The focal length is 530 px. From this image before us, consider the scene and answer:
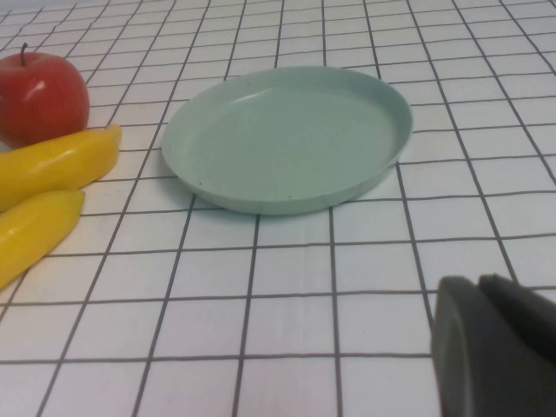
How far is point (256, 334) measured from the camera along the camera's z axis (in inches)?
11.22

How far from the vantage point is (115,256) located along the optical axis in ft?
1.126

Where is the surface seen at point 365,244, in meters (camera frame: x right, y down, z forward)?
(0.056, 0.016, 0.330)

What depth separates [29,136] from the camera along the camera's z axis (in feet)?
1.375

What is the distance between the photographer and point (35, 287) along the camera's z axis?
0.330 meters

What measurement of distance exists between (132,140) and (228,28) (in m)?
0.267

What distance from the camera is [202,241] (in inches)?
13.59

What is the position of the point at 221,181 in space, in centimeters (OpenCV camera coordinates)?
(-4.1, -2.9, 38.9)

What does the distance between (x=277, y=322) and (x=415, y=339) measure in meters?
0.073

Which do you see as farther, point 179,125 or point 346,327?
point 179,125

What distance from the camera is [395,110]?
424 mm

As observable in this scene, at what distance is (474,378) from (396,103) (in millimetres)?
367

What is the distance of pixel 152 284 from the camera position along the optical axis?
1.053 ft

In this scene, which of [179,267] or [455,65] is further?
[455,65]

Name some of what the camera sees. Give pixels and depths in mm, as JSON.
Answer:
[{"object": "apple", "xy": [39, 96], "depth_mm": 413}, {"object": "green plate", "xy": [287, 143], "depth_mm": 420}]

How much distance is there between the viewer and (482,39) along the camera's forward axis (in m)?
0.547

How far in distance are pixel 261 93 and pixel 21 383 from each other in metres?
0.313

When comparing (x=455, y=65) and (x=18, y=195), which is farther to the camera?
(x=455, y=65)
